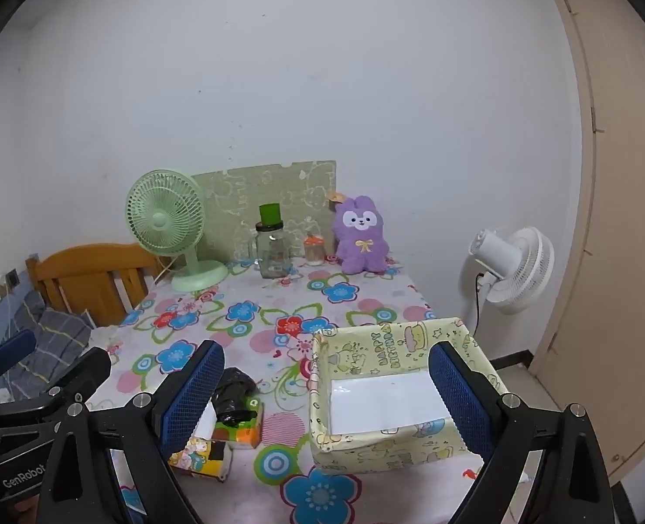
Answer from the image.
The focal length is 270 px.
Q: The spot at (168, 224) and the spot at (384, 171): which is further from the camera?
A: The spot at (384, 171)
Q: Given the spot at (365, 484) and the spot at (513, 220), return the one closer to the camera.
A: The spot at (365, 484)
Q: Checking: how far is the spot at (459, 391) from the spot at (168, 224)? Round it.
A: 62 centimeters
